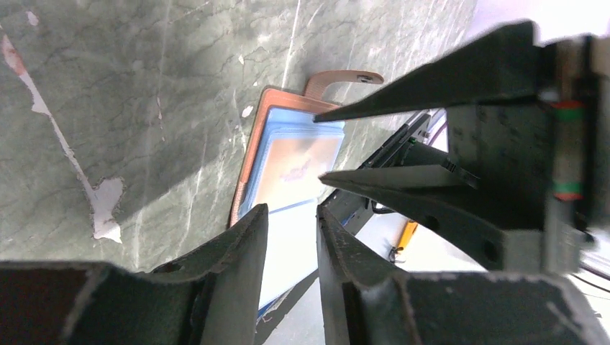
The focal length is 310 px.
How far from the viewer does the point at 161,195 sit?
14.8cm

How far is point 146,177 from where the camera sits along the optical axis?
0.449ft

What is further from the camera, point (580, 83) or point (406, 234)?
point (406, 234)

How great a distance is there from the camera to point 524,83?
9.2cm

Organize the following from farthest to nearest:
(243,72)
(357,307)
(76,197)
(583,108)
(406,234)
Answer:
(406,234)
(243,72)
(76,197)
(583,108)
(357,307)

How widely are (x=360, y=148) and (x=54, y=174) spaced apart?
0.270m

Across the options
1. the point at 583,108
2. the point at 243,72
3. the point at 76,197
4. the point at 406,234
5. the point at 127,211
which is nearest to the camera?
the point at 583,108

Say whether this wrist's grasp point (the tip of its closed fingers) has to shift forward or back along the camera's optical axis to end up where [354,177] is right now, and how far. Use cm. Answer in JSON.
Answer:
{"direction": "forward", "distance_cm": 3.2}

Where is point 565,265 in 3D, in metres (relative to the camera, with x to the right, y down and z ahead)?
(0.089, 0.031, 0.105)

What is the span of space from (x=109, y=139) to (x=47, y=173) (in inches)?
0.89

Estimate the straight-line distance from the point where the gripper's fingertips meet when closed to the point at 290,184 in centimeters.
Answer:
8.1

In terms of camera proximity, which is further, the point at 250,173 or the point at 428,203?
the point at 250,173

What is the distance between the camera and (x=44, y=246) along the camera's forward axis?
0.114 meters

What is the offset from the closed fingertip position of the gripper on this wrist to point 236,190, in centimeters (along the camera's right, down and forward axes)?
(-3.6, -0.7, 4.2)

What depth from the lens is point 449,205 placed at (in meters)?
0.128

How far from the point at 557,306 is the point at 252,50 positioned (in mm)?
155

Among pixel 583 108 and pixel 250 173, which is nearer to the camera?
pixel 583 108

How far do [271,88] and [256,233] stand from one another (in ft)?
0.318

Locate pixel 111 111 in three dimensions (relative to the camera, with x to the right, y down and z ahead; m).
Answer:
(-0.071, -0.023, 0.113)

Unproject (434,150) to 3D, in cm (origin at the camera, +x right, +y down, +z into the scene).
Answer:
(17.9, -3.3, 42.7)

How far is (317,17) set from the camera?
18.7cm

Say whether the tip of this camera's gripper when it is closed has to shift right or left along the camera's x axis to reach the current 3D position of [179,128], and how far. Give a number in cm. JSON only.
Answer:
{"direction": "left", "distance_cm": 5.0}

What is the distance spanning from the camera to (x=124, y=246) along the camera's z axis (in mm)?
142

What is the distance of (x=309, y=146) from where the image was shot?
0.230 meters

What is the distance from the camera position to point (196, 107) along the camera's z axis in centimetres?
14.3

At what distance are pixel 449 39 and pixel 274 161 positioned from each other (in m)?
0.384

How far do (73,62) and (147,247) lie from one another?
0.091 metres
